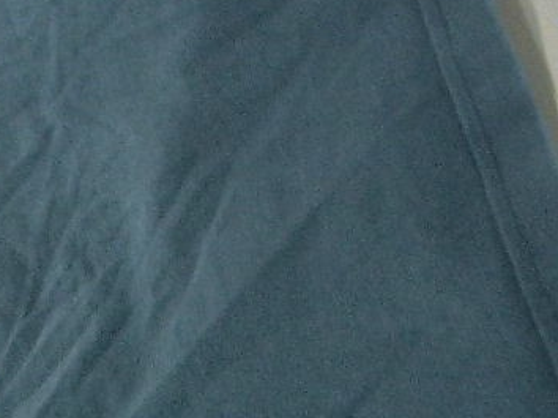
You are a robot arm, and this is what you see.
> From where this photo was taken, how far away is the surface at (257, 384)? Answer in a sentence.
The camera is separated from the surface at (257, 384) by 25.7 centimeters.
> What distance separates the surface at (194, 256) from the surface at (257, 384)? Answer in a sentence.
The surface at (194, 256) and the surface at (257, 384) sit about 5.5 centimeters from each other.
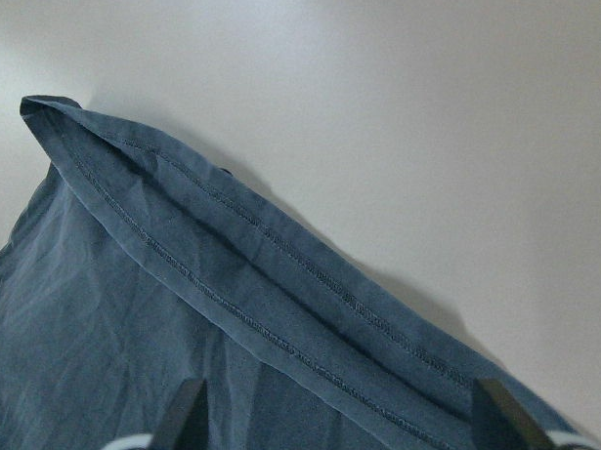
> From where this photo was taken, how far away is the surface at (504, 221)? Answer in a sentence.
The camera is separated from the surface at (504, 221) by 24.0 centimeters.
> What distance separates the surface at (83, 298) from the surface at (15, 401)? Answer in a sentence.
The surface at (83, 298) and the surface at (15, 401) sit about 11.3 centimeters from each other.
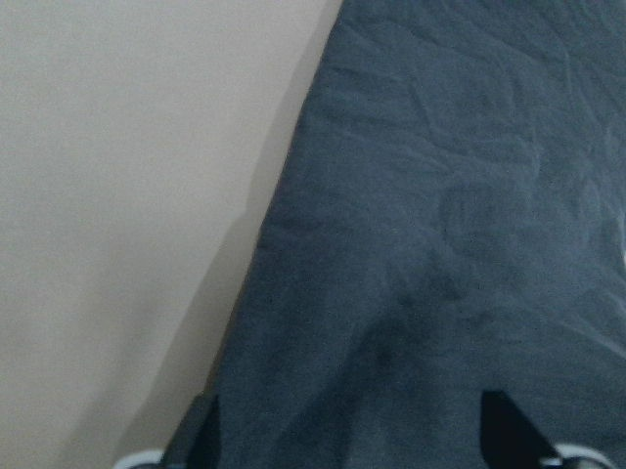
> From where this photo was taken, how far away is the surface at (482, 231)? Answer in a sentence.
The camera is separated from the surface at (482, 231) by 27.8 centimeters.
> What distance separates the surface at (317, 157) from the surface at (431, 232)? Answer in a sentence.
The surface at (317, 157) and the surface at (431, 232) sit about 8.0 centimeters from each other.
